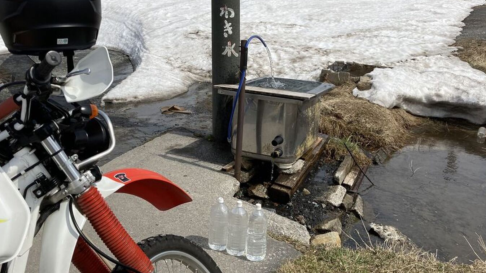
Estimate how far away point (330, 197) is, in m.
5.316
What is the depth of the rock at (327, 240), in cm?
421.9
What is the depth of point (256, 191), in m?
5.207
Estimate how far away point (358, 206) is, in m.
5.277
